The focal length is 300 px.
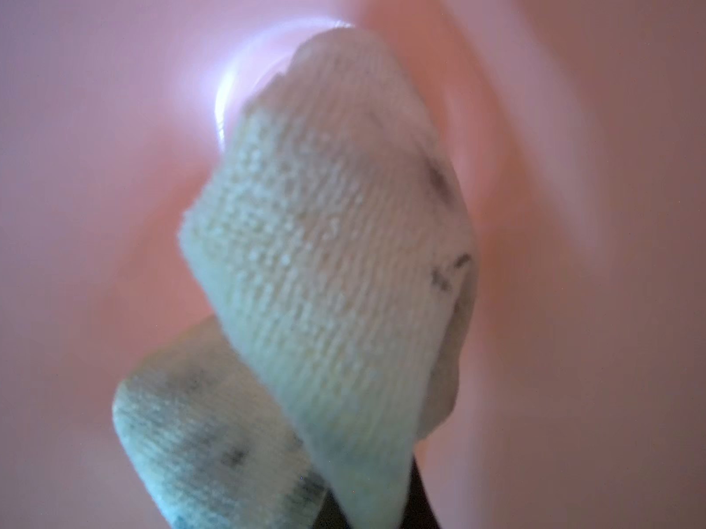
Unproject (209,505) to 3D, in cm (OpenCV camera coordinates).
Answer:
(-3.8, 6.1, 8.3)

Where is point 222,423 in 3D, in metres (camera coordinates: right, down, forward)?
(-0.038, 0.043, 0.090)

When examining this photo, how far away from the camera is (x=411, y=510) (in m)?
0.064

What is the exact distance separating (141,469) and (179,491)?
0.53 inches

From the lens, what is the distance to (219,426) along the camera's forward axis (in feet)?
0.293

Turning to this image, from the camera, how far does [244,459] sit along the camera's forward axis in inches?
3.40

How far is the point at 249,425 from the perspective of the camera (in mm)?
89

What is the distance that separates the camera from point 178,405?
91mm

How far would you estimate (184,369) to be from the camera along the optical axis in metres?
0.096

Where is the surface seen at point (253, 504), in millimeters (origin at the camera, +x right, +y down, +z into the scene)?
(-26, 60, 82)

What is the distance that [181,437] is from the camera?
0.287 feet

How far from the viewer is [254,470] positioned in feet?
0.279

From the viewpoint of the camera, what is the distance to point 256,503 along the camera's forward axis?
82 millimetres
